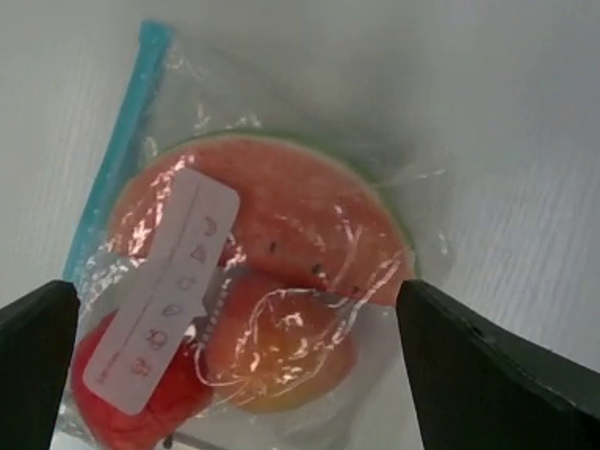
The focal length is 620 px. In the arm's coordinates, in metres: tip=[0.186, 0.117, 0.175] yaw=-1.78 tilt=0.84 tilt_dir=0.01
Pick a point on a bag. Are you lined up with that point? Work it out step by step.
Bag: at (242, 256)
Spot straight below the gripper: (303, 240)
Gap right in the image: about -0.027 m
Gap up in the image: about -0.008 m
Image right, in the arm's axes = (cos(yaw), sin(yaw)) = (cos(-1.78), sin(-1.78)) = (-0.208, -0.978)
Image up, in the arm's axes = (-sin(yaw), cos(yaw)) = (0.978, -0.208)
Move = gap right * image right + gap up * image up = -0.027 * (-0.208, -0.978) + (-0.008) * (0.978, -0.208) = (-0.002, 0.028) m
Target = tip + move = (0.186, 0.117) + (-0.002, 0.028) = (0.184, 0.145) m
Length of the move = sqrt((-0.002)^2 + 0.028^2) = 0.028 m
Lined up (within 0.02 m)? 0.028 >= 0.02, so no
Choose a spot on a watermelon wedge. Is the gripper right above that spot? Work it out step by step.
Watermelon wedge: at (315, 226)
Spot straight below the gripper: (303, 240)
Gap right in the image: about 0.005 m
Gap up in the image: about 0.006 m
Image right, in the arm's axes = (cos(yaw), sin(yaw)) = (cos(-1.78), sin(-1.78)) = (-0.208, -0.978)
Image up, in the arm's axes = (-sin(yaw), cos(yaw)) = (0.978, -0.208)
Move = gap right * image right + gap up * image up = 0.005 * (-0.208, -0.978) + 0.006 * (0.978, -0.208) = (0.005, -0.006) m
Target = tip + move = (0.186, 0.117) + (0.005, -0.006) = (0.191, 0.111) m
Length of the move = sqrt(0.005^2 + (-0.006)^2) = 0.008 m
Lined up (within 0.02 m)? 0.008 < 0.02, so yes
